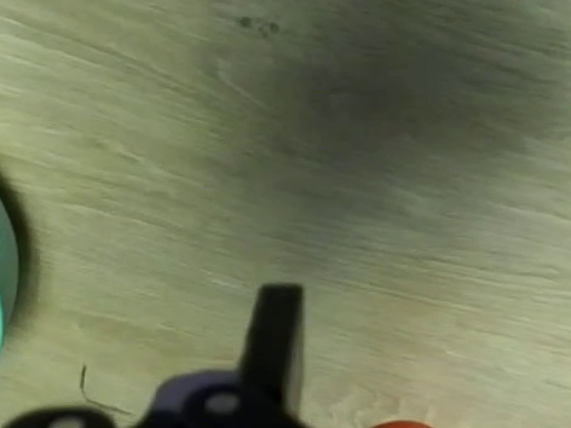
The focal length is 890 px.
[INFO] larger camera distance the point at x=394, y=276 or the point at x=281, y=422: The point at x=394, y=276.
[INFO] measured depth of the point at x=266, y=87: 15 in.
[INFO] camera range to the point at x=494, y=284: 16 in.
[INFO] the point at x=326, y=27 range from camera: 14 in.
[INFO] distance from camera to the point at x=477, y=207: 15 in.
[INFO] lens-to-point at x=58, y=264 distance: 18 in.
